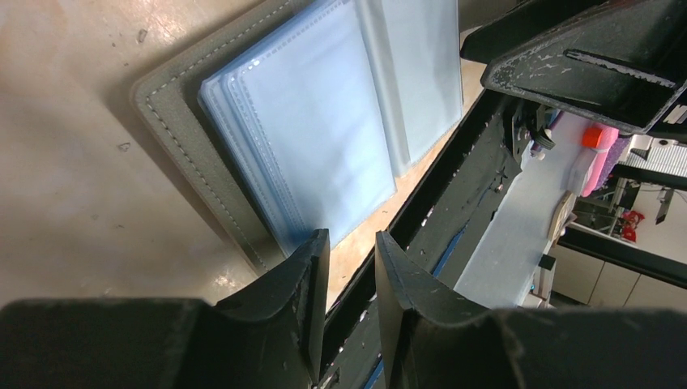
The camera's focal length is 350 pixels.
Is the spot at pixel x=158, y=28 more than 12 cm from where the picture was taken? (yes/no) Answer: no
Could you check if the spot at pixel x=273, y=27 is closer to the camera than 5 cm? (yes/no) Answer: no
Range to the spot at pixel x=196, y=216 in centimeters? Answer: 11.5
